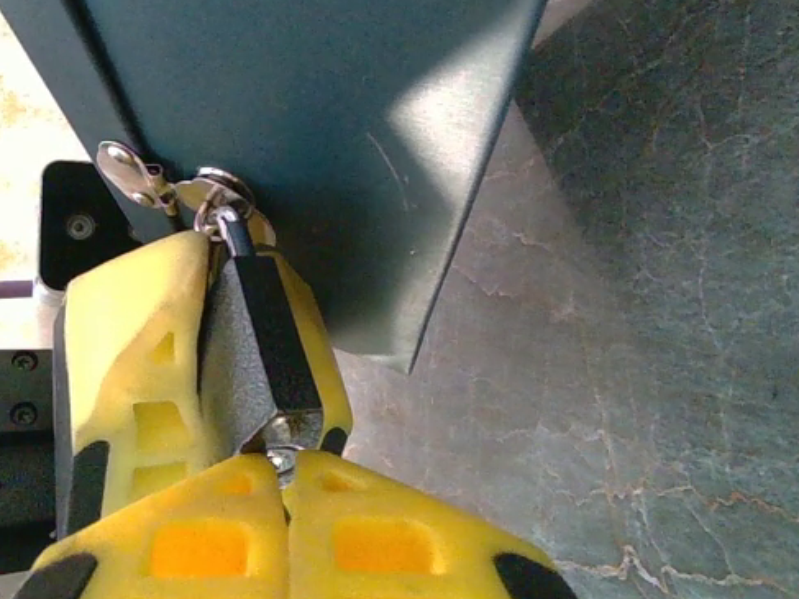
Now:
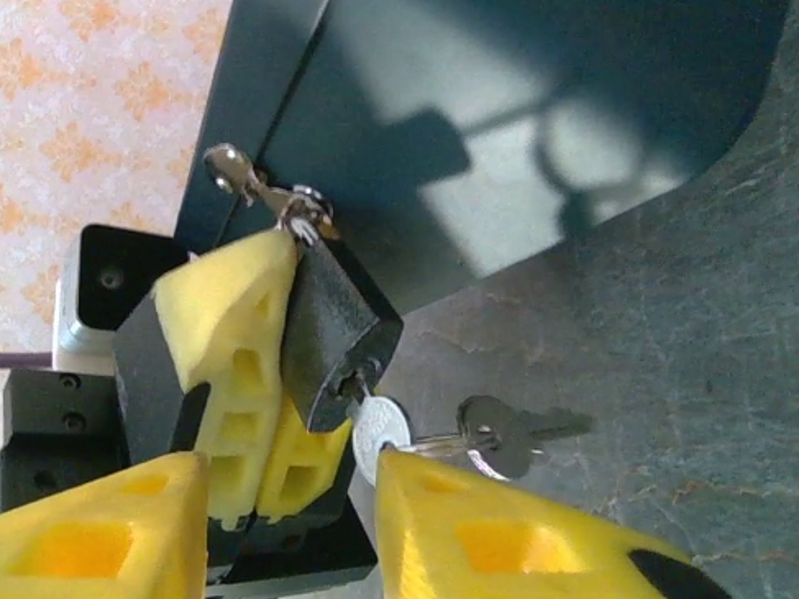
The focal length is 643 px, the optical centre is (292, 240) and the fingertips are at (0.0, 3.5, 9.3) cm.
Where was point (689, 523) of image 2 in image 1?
[727, 538]
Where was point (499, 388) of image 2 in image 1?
[518, 340]
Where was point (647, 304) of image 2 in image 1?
[706, 279]
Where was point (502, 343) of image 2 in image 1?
[526, 292]
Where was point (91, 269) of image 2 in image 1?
[54, 217]
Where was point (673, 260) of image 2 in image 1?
[749, 231]
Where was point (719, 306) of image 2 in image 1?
out of view
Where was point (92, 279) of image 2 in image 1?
[56, 228]
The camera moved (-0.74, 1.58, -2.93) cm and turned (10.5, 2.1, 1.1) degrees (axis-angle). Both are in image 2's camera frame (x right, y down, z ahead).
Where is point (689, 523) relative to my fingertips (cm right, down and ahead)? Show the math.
Match in image 1: (727, 538)
Lens distortion: small
Without the rotation = (727, 538) rotated by (-10.5, -2.1, -1.1) degrees = (745, 677)
Parallax in y = 677 - 523 = 154 px
Pixels from centre = 677 - 240 = 437 px
Depth = (focal length · move down - pixels from centre · move ahead) / parallax = (643 · 1.58 - 437 · (-2.93)) / 154 = (1015.94 - (-1280.41)) / 154 = 2296.35 / 154 = 14.9 cm
Right of the camera = (x - centre x) · depth / focal length = (689 - 292) · 14.9 / 643 = 9.2 cm
Down from the camera = (y - centre y) · depth / focal length = (523 - 240) · 14.9 / 643 = 6.6 cm
From the fingertips = (right, down, depth) - fingertips = (9.2, 6.6, 14.9) - (0.0, 3.5, 9.3) = (9.2, 3.1, 5.6) cm
Would closing now pinch that exact spot? no
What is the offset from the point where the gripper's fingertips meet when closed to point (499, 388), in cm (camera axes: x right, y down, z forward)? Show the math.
Match in image 1: (518, 340)
Lens distortion: small
Without the rotation = (518, 340) rotated by (-10.5, -2.1, -1.1) degrees = (505, 459)
Parallax in y = 459 - 388 = 71 px
Pixels from centre = 459 - 240 = 219 px
Depth = (focal length · move down - pixels from centre · move ahead) / parallax = (643 · 1.58 - 219 · (-2.93)) / 71 = (1015.94 - (-641.67)) / 71 = 1657.61 / 71 = 23.3 cm
Right of the camera = (x - centre x) · depth / focal length = (499 - 292) · 23.3 / 643 = 7.5 cm
Down from the camera = (y - centre y) · depth / focal length = (388 - 240) · 23.3 / 643 = 5.4 cm
From the fingertips = (right, down, depth) - fingertips = (7.5, 5.4, 23.3) - (0.0, 3.5, 9.3) = (7.5, 1.9, 14.0) cm
Would closing now pinch that exact spot? no
